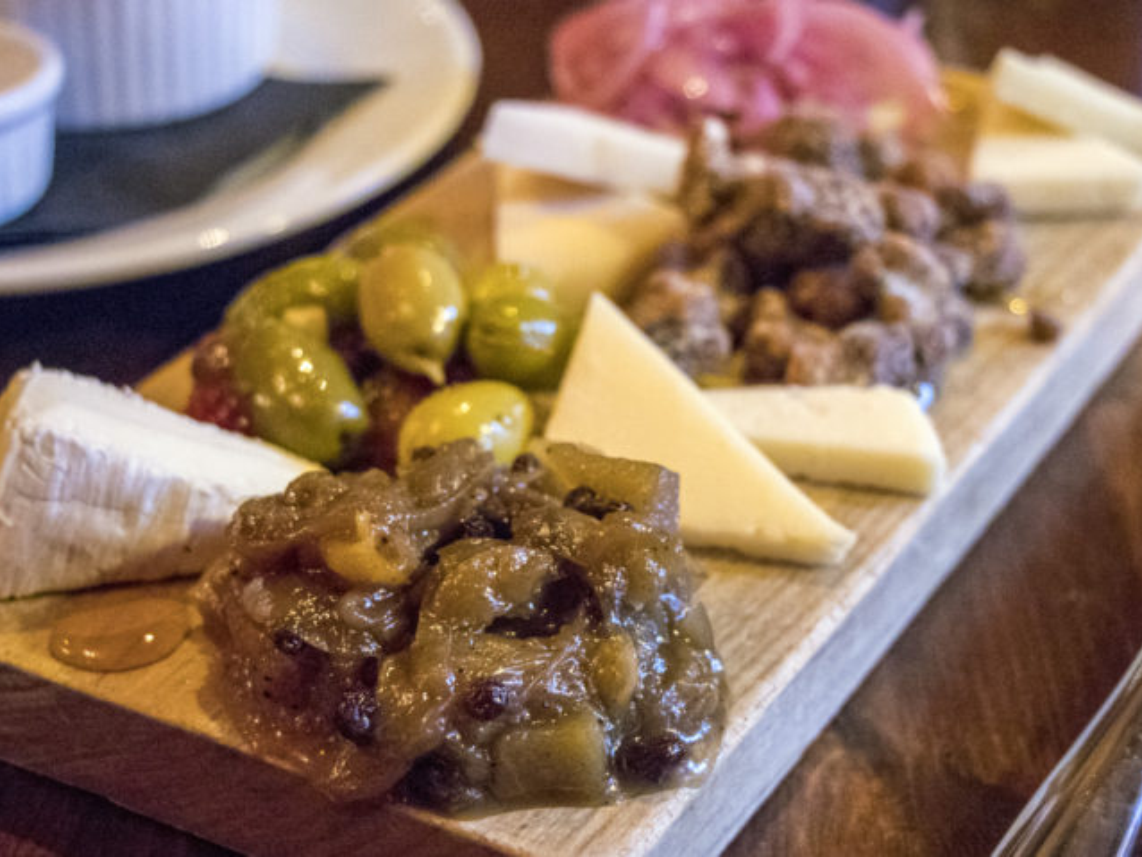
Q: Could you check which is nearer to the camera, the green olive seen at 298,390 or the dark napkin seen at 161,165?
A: green olive
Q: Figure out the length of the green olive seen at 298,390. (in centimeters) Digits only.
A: 2.9
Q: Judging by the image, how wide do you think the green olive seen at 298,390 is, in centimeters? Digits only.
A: 2.1
